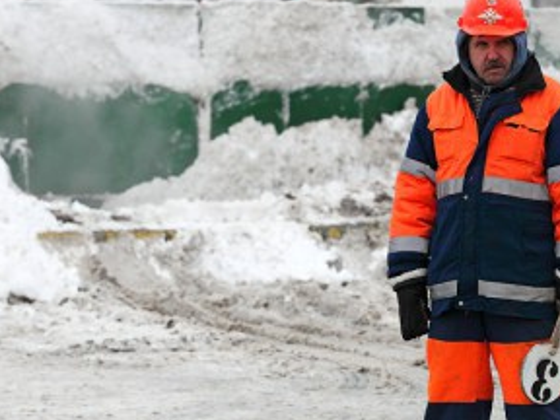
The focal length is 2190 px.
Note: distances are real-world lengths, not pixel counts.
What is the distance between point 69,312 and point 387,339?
1.88 metres

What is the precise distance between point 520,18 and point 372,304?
240 inches

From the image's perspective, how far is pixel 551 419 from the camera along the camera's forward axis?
719 cm

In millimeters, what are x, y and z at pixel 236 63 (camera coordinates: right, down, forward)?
(-312, -1048, 15664)

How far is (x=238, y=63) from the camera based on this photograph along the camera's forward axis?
15.7m

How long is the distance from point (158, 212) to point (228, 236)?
83 cm

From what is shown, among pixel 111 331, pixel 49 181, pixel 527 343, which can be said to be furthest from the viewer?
pixel 49 181

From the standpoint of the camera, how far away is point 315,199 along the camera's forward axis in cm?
1500

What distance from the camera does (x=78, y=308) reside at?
1294 cm

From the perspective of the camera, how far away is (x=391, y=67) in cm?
1617

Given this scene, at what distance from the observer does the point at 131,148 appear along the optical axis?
50.3ft

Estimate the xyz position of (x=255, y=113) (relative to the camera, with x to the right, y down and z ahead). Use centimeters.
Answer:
(-17, -69, 1572)

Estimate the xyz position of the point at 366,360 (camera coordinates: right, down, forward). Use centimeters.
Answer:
(47, 82, 1185)

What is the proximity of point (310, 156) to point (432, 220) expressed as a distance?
27.2 feet

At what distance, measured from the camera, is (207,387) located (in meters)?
11.1

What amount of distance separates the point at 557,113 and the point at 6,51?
8117mm

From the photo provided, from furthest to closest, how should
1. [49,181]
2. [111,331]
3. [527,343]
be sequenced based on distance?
[49,181]
[111,331]
[527,343]

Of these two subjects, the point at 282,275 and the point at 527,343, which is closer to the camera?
the point at 527,343

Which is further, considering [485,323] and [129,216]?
[129,216]

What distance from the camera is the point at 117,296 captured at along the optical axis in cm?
1324

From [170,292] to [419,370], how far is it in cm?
239

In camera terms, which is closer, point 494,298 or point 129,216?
point 494,298

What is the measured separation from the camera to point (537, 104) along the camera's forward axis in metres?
7.27
